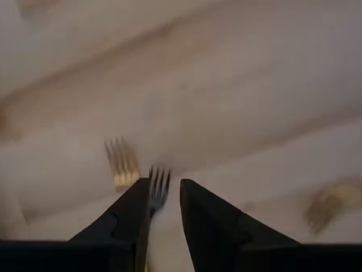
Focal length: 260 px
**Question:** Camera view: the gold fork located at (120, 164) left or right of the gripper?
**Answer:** left

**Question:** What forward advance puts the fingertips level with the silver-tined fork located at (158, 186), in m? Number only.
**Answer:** 0.14

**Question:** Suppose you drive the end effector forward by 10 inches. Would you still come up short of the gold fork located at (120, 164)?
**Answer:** nope

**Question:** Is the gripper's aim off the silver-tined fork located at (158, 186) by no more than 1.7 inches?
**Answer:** nope

